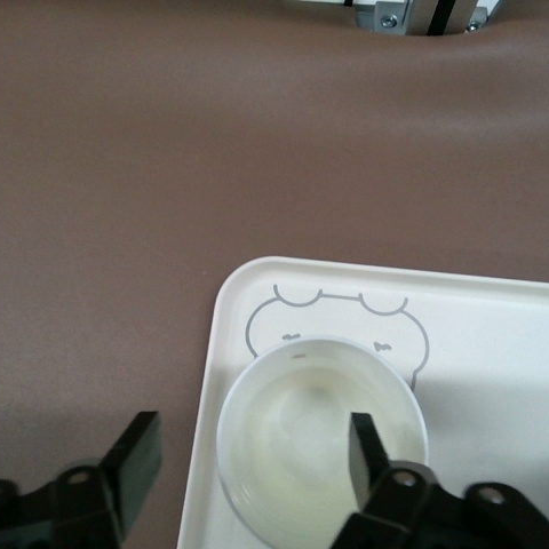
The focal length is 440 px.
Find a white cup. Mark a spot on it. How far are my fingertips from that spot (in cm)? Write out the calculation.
Where the fingertips would meet: pixel (253, 447), depth ≈ 16.4 cm
White cup: pixel (286, 408), depth ≈ 18.4 cm
Ahead = object depth - fingertip depth = 18.4 - 16.4 = 2.0 cm
Right of the fingertips ≈ 1.2 cm
Down from the fingertips ≈ -0.9 cm
Total distance = sqrt(ahead^2 + right^2 + down^2) = sqrt(2.0^2 + 1.2^2 + (-0.9)^2) = 2.5 cm
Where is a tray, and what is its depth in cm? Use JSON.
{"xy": [523, 371], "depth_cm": 24.1}
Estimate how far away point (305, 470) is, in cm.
17.4
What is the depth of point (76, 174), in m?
0.291
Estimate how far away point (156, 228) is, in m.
0.277
